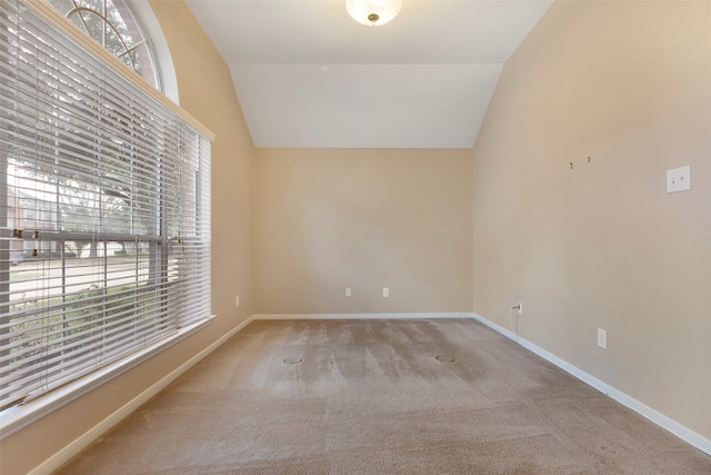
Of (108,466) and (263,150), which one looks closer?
(108,466)

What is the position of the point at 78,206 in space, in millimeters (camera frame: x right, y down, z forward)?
(-1382, -155, 1361)

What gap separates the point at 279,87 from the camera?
10.2 ft

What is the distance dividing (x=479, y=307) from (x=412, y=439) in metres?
2.57

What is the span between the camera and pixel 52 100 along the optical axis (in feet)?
4.02

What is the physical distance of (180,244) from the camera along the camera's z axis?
214cm

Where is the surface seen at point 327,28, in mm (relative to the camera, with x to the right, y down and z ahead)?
(-248, -1829, 2391)

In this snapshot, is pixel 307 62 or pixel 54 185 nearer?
pixel 54 185

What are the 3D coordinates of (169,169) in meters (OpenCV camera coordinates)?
(-1.39, -0.51, 2.04)

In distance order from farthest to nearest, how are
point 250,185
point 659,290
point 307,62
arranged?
1. point 250,185
2. point 307,62
3. point 659,290

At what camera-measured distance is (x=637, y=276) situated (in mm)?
1631

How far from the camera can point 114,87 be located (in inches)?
60.5

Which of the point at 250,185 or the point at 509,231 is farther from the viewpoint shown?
the point at 250,185

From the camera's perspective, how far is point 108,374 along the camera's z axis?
1445mm

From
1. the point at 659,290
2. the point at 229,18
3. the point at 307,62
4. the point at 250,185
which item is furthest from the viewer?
the point at 250,185

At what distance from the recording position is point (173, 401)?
174 centimetres

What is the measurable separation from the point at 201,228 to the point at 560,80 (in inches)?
128

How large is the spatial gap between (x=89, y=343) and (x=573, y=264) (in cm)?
317

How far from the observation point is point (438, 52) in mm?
2727

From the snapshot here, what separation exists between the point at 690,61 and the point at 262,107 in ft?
11.4

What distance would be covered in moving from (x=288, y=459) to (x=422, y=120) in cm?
355

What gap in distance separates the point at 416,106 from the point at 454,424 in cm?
320

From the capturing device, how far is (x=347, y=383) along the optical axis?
1.96 meters
